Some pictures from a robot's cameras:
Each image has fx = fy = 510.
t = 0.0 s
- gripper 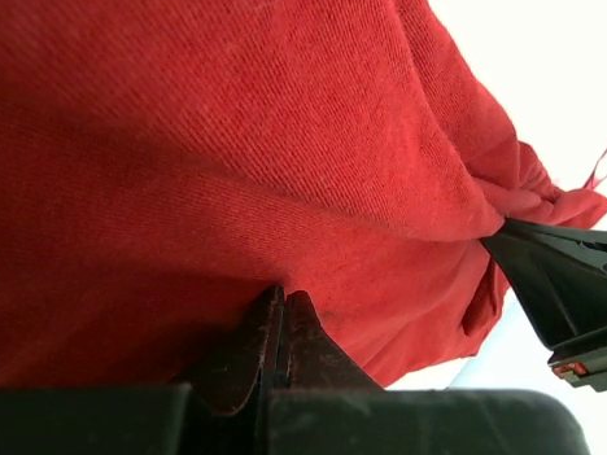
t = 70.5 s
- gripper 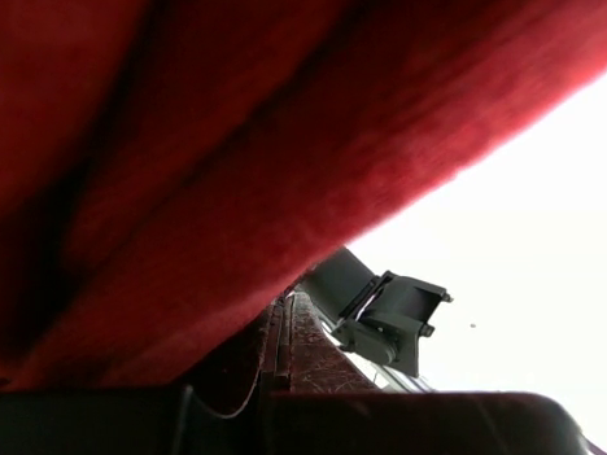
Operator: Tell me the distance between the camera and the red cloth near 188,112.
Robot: ~2.2 inches
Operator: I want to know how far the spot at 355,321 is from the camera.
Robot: ~18.2 inches
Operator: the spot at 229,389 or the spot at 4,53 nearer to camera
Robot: the spot at 4,53
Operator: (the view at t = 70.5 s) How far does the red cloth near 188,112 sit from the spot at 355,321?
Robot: ~16.6 inches
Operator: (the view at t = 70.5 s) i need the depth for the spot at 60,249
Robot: ~2.6 inches
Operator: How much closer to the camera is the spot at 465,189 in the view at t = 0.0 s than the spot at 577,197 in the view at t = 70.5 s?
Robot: 18.1 inches
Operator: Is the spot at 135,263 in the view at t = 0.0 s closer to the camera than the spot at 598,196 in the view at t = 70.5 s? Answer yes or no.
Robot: yes
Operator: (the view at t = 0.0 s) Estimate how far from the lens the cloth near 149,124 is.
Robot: ~3.4 inches
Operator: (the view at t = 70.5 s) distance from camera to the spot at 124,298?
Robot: ~2.5 inches
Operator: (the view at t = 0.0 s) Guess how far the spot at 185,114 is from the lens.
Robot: ~3.5 inches
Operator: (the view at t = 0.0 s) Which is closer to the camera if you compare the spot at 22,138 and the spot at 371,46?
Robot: the spot at 22,138
